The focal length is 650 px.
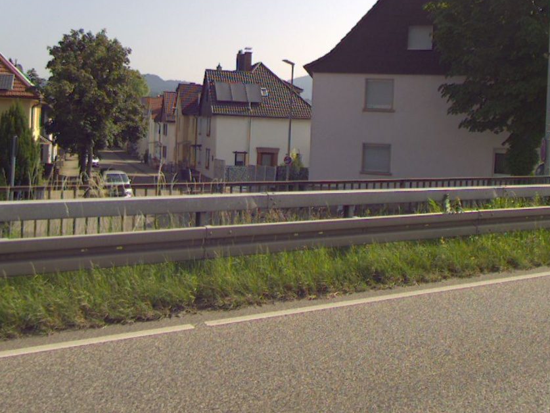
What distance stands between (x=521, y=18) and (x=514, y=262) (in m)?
17.4

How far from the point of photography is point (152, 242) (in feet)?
19.4

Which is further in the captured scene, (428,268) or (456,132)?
(456,132)

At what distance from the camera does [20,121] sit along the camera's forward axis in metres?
29.2

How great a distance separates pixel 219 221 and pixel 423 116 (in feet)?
85.2

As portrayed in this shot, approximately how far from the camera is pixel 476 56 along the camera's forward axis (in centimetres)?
2485

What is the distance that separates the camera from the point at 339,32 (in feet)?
99.8

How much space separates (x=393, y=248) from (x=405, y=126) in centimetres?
2420

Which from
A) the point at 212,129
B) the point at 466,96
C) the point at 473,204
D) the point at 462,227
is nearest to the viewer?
the point at 462,227

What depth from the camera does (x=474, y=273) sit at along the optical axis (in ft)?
25.6

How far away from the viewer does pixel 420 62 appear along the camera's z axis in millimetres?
30472

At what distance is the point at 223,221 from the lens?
732 cm

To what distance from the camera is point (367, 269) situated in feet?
23.4

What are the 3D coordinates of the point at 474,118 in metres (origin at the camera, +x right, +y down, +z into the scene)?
(8.00, -3.46, 27.05)

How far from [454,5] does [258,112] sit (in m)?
29.0

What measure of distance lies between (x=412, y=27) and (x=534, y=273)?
80.4ft

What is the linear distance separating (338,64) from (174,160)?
42.1 m

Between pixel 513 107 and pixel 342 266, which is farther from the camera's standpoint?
pixel 513 107

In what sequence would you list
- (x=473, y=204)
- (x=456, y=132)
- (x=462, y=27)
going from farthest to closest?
1. (x=456, y=132)
2. (x=462, y=27)
3. (x=473, y=204)

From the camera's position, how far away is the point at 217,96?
52528 mm

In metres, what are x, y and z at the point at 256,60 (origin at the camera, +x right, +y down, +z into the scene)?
(-1.68, -12.37, 56.19)

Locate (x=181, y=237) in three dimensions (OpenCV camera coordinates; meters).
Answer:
(-0.90, 0.28, 6.17)

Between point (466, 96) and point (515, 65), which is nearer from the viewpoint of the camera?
point (515, 65)
